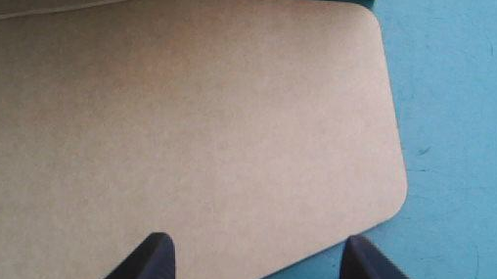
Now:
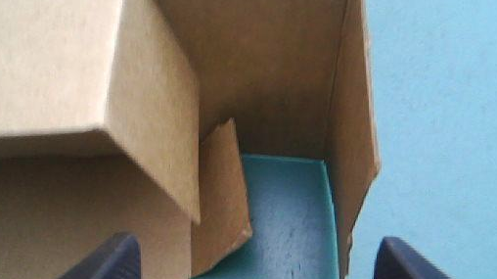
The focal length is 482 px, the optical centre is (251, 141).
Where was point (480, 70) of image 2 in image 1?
out of view
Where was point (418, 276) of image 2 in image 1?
on the gripper
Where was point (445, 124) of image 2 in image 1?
out of view
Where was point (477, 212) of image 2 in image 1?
out of view
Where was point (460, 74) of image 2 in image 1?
out of view
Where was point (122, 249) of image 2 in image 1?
on the gripper
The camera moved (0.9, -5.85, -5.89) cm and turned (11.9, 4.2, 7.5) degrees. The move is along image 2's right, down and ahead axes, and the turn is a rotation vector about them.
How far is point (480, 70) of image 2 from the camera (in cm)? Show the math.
In image 1: out of view, so can't triangulate
Depth by eye: about 40.0 cm
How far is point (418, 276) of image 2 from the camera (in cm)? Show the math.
In image 1: it moves with the camera, so can't triangulate
Depth by eye: about 9.7 cm
